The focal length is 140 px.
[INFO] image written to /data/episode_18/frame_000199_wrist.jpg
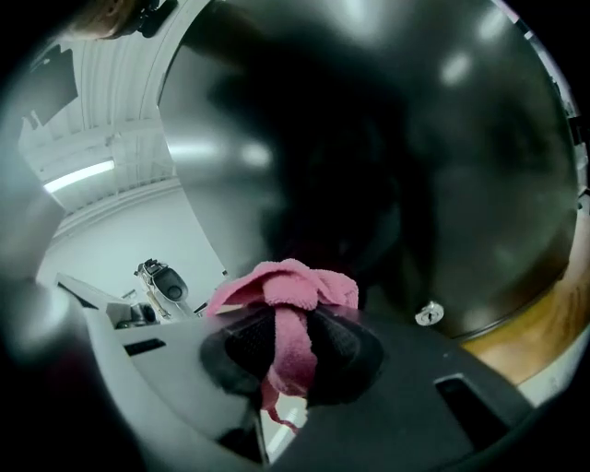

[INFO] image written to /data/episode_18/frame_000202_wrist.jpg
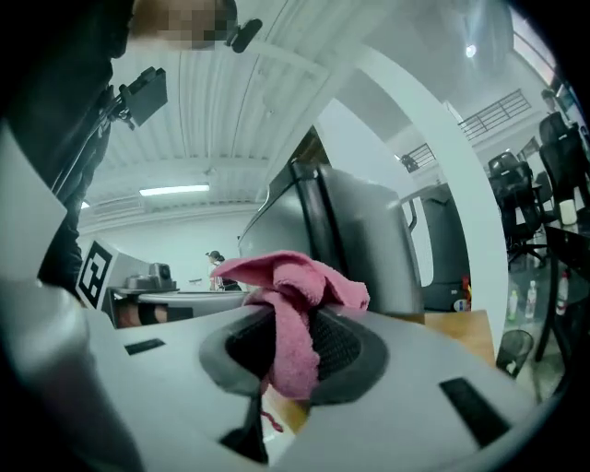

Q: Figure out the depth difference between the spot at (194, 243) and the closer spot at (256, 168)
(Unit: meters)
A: 0.59
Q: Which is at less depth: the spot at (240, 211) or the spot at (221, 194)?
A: spot at (221, 194)
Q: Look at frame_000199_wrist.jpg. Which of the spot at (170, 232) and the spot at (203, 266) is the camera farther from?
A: spot at (203, 266)
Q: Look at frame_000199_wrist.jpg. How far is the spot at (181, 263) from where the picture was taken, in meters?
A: 2.39
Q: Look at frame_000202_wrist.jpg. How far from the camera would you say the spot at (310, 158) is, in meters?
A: 2.35
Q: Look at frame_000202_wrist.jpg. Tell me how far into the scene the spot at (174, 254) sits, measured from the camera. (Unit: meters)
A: 2.64
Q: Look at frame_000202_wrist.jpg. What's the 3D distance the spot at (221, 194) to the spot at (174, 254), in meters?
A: 1.82
